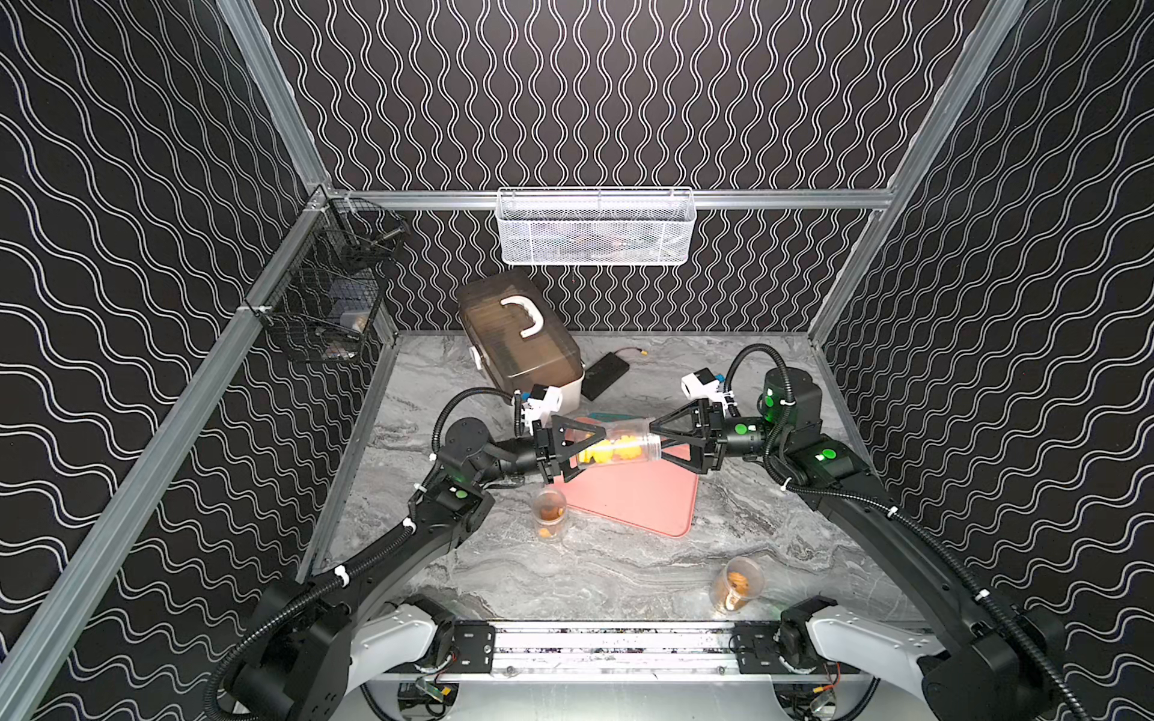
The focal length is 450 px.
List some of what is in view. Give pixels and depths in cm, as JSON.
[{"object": "clear jar near rail", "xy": [738, 582], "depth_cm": 77.3}, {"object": "clear jar dark cookies", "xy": [549, 505], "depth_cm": 92.6}, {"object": "aluminium base rail", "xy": [746, 648], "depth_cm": 75.3}]
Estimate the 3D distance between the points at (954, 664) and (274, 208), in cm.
114.1
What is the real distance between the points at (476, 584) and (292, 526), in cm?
37.7
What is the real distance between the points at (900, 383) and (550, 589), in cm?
81.8
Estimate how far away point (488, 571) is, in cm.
84.6
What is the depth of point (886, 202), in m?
0.942
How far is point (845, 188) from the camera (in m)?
0.952
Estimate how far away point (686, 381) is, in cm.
69.4
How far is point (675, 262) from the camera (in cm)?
93.7
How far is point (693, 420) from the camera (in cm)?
61.3
